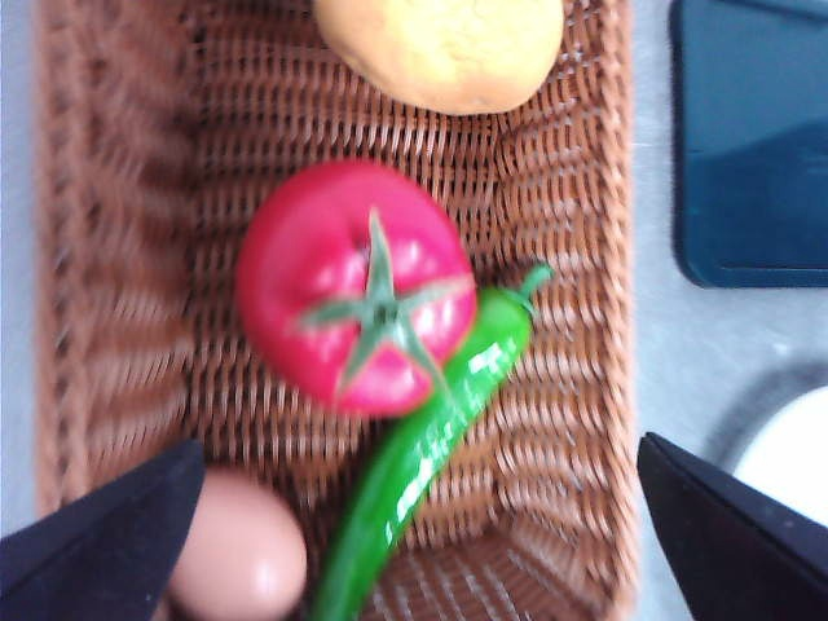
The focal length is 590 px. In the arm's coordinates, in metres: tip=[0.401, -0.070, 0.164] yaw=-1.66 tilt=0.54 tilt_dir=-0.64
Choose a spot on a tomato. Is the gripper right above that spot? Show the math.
Tomato: pixel (357, 300)
Where the gripper would land: (336, 412)
Offset right in the image ≈ -0.005 m, after correcting for the viewing angle (in raw pixels, the point is right of the landing spot)
Offset up in the image ≈ 0.038 m
Image right, in the arm's axes = (cos(yaw), sin(yaw)) = (cos(-1.66), sin(-1.66)) = (-0.089, -0.996)
Image up, in the arm's axes = (-sin(yaw), cos(yaw)) = (0.996, -0.089)
Move = offset right * image right + offset up * image up = -0.005 * (-0.089, -0.996) + 0.038 * (0.996, -0.089) = (0.038, 0.002) m
New position = tip + move = (0.401, -0.070) + (0.038, 0.002) = (0.439, -0.068) m
Length of the move = sqrt(0.038^2 + 0.002^2) = 0.038 m
Lined up (within 0.02 m)? 0.038 >= 0.02, so no
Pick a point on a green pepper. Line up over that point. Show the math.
Green pepper: pixel (418, 445)
Where the gripper would land: (336, 412)
Offset right in the image ≈ 0.028 m
Offset up in the image ≈ -0.012 m
Image right, in the arm's axes = (cos(yaw), sin(yaw)) = (cos(-1.66), sin(-1.66)) = (-0.089, -0.996)
Image up, in the arm's axes = (-sin(yaw), cos(yaw)) = (0.996, -0.089)
Move = offset right * image right + offset up * image up = 0.028 * (-0.089, -0.996) + (-0.012) * (0.996, -0.089) = (-0.014, -0.027) m
New position = tip + move = (0.401, -0.070) + (-0.014, -0.027) = (0.387, -0.097) m
Length of the move = sqrt((-0.014)^2 + (-0.027)^2) = 0.030 m
Lined up before moving (within 0.02 m)? 0.030 >= 0.02, so no
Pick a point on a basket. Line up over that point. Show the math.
Basket: pixel (179, 106)
Where the gripper would land: (336, 412)
Offset right in the image ≈ -0.061 m
Offset up in the image ≈ 0.116 m
Image right, in the arm's axes = (cos(yaw), sin(yaw)) = (cos(-1.66), sin(-1.66)) = (-0.089, -0.996)
Image up, in the arm's axes = (-sin(yaw), cos(yaw)) = (0.996, -0.089)
Move = offset right * image right + offset up * image up = -0.061 * (-0.089, -0.996) + 0.116 * (0.996, -0.089) = (0.121, 0.050) m
New position = tip + move = (0.401, -0.070) + (0.121, 0.050) = (0.522, -0.020) m
Length of the move = sqrt(0.121^2 + 0.050^2) = 0.131 m
Lined up before moving (within 0.02 m)? 0.131 >= 0.02, so no
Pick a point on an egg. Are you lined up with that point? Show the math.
Egg: pixel (239, 569)
Where the gripper would land: (336, 412)
Offset right in the image ≈ -0.036 m
Offset up in the image ≈ -0.049 m
Image right, in the arm's axes = (cos(yaw), sin(yaw)) = (cos(-1.66), sin(-1.66)) = (-0.089, -0.996)
Image up, in the arm's axes = (-sin(yaw), cos(yaw)) = (0.996, -0.089)
Move = offset right * image right + offset up * image up = -0.036 * (-0.089, -0.996) + (-0.049) * (0.996, -0.089) = (-0.046, 0.040) m
New position = tip + move = (0.401, -0.070) + (-0.046, 0.040) = (0.355, -0.030) m
Length of the move = sqrt((-0.046)^2 + 0.040^2) = 0.061 m
Lined up (within 0.02 m)? 0.061 >= 0.02, so no
